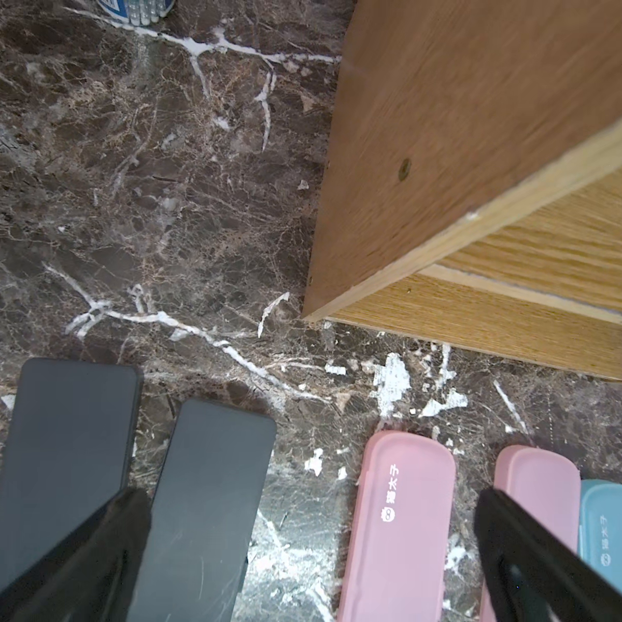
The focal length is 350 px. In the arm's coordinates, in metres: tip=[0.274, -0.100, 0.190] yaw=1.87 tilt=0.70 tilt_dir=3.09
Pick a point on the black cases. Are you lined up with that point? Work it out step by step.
Black cases: at (61, 457)
Going straight down, the gripper lands at: (250, 429)
Gap right in the picture ≈ -0.112 m
Gap up in the picture ≈ -0.011 m
Picture right, in the arm's axes = (cos(yaw), sin(yaw)) = (cos(1.87), sin(1.87)) = (-0.295, 0.956)
Picture up, in the arm's axes = (-sin(yaw), cos(yaw)) = (-0.956, -0.295)
Move = gap right × picture right + gap up × picture up = -0.112 × (-0.295, 0.956) + (-0.011) × (-0.956, -0.295) = (0.044, -0.104) m
Goal = tip + move = (0.274, -0.100) + (0.044, -0.104) = (0.318, -0.204) m
Distance to move = √(0.044² + (-0.104)²) = 0.113 m
Lined up (within 0.02 m)? 0.113 ≥ 0.02, so no
